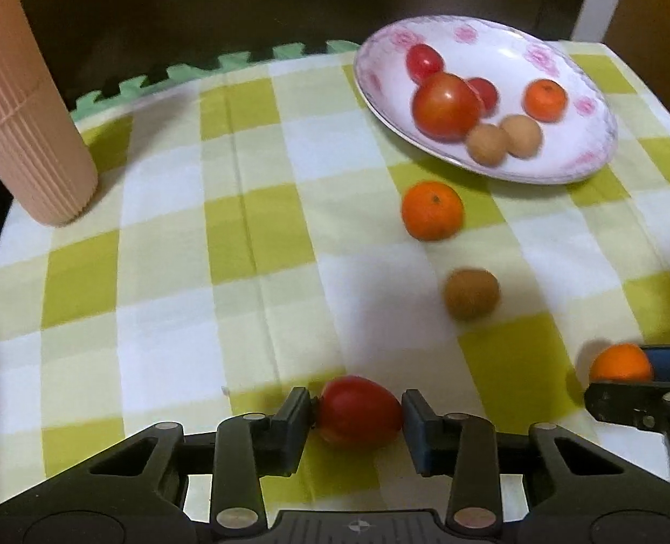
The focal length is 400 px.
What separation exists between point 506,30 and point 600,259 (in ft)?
0.676

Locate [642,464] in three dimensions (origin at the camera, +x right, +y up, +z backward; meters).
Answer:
(0.162, -0.099, -0.148)

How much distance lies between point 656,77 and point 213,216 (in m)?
0.901

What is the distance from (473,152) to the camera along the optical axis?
223mm

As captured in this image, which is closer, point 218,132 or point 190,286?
point 190,286

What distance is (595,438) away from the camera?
159 mm

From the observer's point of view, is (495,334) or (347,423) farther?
(495,334)

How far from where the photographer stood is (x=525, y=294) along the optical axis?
19.9 cm

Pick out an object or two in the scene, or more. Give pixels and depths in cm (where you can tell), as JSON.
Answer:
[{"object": "green-and-white checked cloth", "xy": [251, 243], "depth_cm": 21.6}, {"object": "ribbed pink cylinder", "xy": [4, 87]}, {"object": "small red tomato", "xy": [359, 412], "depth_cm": 13.7}]

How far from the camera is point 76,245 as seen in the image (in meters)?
0.218

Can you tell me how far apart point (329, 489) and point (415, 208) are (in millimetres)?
142

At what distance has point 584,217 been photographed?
22.3 centimetres

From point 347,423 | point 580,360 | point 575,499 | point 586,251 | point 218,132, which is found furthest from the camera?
point 218,132

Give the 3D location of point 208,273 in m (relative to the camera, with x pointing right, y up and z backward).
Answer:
(-0.067, 0.000, -0.208)

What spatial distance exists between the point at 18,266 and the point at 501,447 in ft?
0.953

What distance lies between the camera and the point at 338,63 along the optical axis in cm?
29.6

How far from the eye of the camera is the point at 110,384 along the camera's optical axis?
6.96 inches

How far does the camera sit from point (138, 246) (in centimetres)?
21.7
